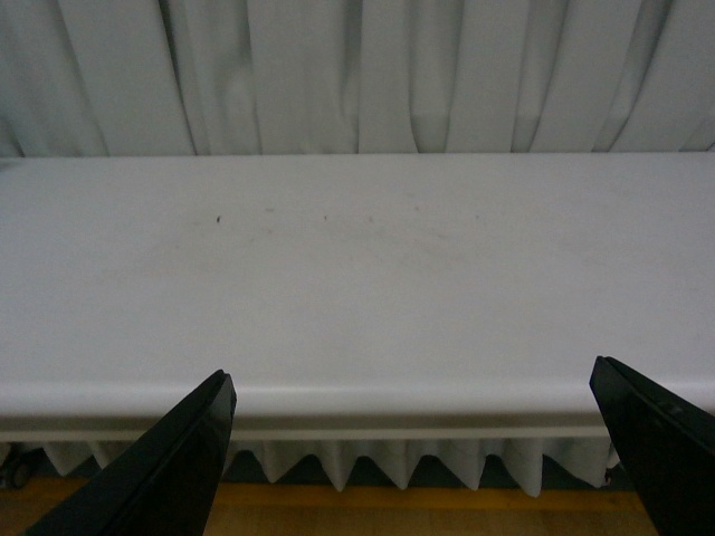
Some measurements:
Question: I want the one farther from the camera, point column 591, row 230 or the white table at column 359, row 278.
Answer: Point column 591, row 230.

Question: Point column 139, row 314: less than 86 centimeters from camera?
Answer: Yes.

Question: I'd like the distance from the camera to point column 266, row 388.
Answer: 30.8 centimeters.

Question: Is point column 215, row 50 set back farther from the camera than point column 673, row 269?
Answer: Yes.

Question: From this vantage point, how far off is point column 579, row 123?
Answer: 62.4 centimeters.

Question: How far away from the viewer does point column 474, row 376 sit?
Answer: 31.6 centimeters.

